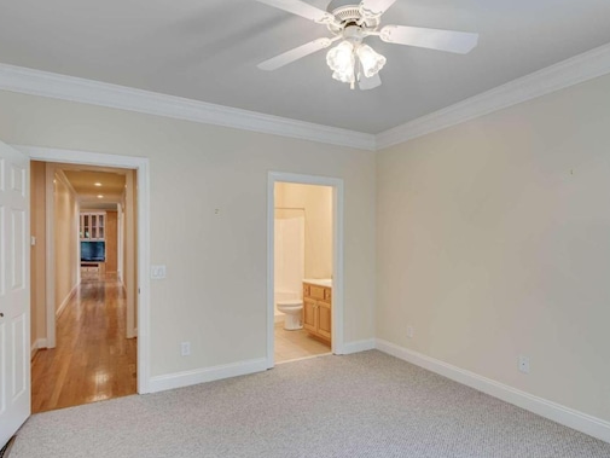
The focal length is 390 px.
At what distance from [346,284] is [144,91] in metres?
2.85

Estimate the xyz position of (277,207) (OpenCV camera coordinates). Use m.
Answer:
(-0.45, -0.36, 6.58)

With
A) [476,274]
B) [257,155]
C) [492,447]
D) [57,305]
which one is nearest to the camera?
[492,447]

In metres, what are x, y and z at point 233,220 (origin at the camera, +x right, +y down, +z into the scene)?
(-0.71, -0.08, 3.94)

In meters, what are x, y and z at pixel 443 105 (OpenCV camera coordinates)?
(1.32, -1.17, 3.61)

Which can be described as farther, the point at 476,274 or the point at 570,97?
the point at 476,274

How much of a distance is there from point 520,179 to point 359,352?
2.66 m

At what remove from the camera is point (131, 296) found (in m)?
5.67

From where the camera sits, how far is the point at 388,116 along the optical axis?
3.96 metres

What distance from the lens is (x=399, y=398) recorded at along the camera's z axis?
3.23 meters

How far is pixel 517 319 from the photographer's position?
3054 mm

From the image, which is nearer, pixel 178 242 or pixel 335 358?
pixel 178 242

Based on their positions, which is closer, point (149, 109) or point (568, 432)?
point (568, 432)

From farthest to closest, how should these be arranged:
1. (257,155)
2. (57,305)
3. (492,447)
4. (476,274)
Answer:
(57,305) > (257,155) > (476,274) > (492,447)

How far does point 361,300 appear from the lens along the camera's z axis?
4.67 metres

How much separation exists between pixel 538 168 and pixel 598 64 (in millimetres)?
777

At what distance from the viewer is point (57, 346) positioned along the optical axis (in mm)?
5223

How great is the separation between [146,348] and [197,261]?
87cm

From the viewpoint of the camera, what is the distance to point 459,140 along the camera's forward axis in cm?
363

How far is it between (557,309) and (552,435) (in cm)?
88

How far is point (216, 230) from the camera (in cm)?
385

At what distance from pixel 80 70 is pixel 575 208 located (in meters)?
3.81

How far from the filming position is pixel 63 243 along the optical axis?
792 centimetres
